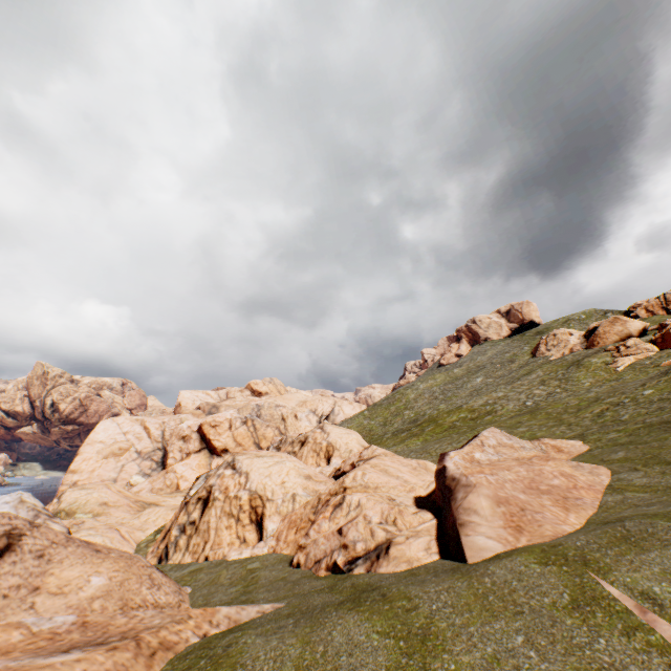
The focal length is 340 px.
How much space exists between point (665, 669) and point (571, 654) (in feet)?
2.97

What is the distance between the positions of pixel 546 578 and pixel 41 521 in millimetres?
18206

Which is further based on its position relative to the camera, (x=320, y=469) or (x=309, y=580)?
(x=320, y=469)

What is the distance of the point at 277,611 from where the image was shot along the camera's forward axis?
817 centimetres

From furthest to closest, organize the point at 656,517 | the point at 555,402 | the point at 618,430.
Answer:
the point at 555,402
the point at 618,430
the point at 656,517

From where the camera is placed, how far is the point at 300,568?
13.5 metres

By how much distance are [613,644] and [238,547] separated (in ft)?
62.3

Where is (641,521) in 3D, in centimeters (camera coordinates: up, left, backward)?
(-380, -623, -684)

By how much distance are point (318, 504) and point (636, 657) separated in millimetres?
14816

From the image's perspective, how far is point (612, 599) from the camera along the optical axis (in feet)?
16.1

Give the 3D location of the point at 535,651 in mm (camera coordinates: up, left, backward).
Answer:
(-4170, -2635, -4426)

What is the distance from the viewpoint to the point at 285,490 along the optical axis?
21078 mm

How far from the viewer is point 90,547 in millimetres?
12188

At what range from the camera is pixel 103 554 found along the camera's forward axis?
12203mm

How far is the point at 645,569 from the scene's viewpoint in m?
5.36

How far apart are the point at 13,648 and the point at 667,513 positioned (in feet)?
43.0

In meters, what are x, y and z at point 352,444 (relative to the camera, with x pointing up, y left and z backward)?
(-11.70, -1.87, -36.19)

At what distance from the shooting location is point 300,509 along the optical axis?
59.8 feet

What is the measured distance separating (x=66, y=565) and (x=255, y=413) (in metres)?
67.9

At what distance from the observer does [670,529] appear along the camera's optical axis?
6227mm

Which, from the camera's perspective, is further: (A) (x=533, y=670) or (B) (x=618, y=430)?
(B) (x=618, y=430)

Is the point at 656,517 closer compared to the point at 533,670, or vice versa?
the point at 533,670

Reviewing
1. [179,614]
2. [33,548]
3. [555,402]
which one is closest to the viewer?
[179,614]
